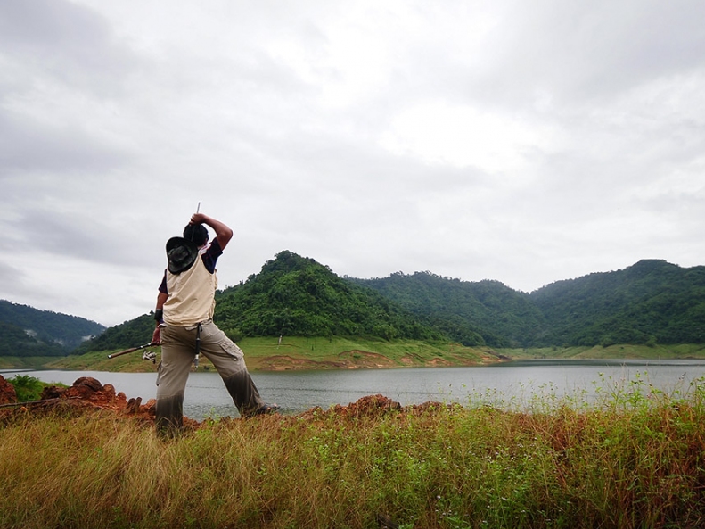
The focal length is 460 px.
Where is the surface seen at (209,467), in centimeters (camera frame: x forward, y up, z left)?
(426, -184, 129)

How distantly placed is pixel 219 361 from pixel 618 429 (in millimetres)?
4114

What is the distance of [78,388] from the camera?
840 centimetres

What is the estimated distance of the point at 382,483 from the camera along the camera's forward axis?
146 inches

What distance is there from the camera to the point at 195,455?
4.39 meters

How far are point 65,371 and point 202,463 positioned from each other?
248ft

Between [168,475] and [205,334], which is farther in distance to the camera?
[205,334]

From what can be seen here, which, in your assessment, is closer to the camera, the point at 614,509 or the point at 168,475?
the point at 614,509

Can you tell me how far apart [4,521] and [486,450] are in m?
3.82

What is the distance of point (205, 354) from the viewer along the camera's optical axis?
5.47 metres

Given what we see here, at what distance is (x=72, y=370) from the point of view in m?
67.1

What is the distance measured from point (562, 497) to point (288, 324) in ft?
171

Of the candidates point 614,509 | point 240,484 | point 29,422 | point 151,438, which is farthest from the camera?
point 29,422

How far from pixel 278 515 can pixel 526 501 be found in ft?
5.89

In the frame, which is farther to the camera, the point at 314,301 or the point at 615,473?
the point at 314,301

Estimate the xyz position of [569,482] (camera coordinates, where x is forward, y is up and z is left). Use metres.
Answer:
(3.42, -1.63, -1.63)

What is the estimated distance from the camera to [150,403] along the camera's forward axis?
7777mm

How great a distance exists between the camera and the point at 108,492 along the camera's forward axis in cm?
365

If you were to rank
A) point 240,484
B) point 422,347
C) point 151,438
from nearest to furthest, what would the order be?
point 240,484 → point 151,438 → point 422,347

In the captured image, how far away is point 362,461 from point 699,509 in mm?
2539

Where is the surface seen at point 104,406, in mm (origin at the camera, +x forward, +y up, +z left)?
(8035, -2425, 4223)

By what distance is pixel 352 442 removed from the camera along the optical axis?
4722 mm

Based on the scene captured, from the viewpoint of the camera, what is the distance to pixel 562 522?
120 inches
